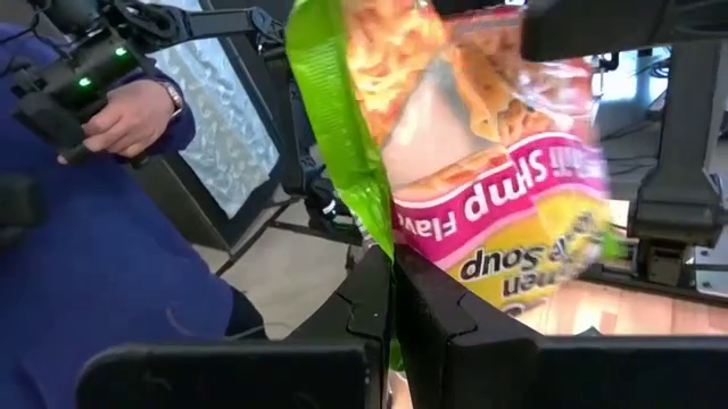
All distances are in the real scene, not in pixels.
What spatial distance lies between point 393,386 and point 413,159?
0.480m

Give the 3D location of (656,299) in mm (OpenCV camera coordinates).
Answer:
(385, 128, 476)

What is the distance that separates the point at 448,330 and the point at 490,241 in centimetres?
5.5

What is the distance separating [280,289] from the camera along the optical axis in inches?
78.00

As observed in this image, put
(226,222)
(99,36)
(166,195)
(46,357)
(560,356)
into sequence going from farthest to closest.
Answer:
(226,222)
(166,195)
(46,357)
(99,36)
(560,356)

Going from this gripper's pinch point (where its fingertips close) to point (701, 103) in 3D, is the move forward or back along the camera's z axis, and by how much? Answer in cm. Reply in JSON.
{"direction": "forward", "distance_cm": 26.2}

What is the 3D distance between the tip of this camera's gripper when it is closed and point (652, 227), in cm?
44.5

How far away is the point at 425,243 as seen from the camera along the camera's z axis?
0.342ft

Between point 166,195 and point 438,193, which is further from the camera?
point 166,195

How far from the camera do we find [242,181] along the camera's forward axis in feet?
8.327

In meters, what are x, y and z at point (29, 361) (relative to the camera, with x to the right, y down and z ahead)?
(-0.460, 0.222, 0.507)

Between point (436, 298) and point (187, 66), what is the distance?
252.0 cm

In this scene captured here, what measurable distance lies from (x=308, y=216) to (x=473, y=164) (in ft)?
2.503

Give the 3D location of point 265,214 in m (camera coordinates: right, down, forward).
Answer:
(-0.695, 0.090, 2.683)

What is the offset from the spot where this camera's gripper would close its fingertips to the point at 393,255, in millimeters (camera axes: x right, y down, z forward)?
(-2, -5, -14)

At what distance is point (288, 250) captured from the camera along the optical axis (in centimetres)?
224.1

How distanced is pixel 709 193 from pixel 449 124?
1.438 feet

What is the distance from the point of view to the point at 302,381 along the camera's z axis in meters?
0.036

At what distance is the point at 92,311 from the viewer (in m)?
0.551

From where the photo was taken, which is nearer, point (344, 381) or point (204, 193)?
point (344, 381)

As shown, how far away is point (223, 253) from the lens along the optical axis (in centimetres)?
238.1

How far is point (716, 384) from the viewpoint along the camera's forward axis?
0.036m

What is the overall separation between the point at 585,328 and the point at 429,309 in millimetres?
519

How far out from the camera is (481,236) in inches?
4.24

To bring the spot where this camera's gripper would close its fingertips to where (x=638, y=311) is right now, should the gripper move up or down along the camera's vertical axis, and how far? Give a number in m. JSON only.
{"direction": "down", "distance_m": 0.124}

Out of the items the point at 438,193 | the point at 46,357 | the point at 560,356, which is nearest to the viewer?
the point at 560,356
